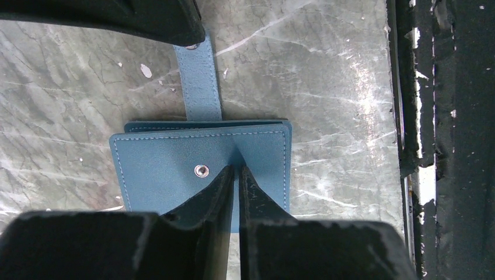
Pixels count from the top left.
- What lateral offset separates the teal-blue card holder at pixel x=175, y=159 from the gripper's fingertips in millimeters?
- left: 36 mm
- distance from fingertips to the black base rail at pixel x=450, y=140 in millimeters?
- about 129 mm
